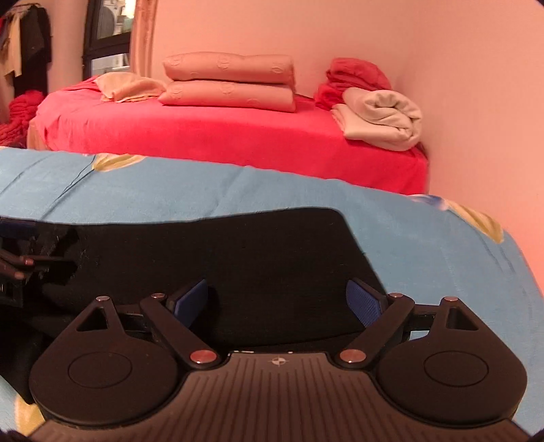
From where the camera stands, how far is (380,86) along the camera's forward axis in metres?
1.012

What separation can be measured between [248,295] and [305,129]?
2.303 feet

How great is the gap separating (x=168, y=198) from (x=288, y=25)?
1.360m

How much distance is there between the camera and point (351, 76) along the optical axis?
3.354ft

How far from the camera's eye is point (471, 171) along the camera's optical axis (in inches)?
21.09

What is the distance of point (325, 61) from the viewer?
1.205m

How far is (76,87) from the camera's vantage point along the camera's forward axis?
98.2cm

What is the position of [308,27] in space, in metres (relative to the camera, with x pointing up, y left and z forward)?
(1.073, -0.177, 1.109)

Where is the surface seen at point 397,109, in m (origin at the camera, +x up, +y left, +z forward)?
(0.346, -0.371, 0.672)

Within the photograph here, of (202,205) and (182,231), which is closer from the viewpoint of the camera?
(182,231)

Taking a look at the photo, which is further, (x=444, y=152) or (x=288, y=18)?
(x=288, y=18)

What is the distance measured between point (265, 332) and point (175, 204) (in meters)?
0.204

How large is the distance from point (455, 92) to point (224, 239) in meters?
0.885

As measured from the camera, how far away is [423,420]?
0.033 metres

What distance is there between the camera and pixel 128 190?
0.299 m

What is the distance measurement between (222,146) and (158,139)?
244 millimetres

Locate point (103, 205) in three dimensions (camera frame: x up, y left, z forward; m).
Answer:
(0.022, 0.213, 0.268)

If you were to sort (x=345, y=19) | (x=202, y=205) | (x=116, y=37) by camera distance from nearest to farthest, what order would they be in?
1. (x=202, y=205)
2. (x=345, y=19)
3. (x=116, y=37)

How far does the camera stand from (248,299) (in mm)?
160

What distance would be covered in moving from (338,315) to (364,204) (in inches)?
8.68

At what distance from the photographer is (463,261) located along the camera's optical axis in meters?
0.244

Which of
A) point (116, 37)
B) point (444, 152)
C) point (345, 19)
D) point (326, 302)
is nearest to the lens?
point (326, 302)

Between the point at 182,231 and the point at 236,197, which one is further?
the point at 236,197
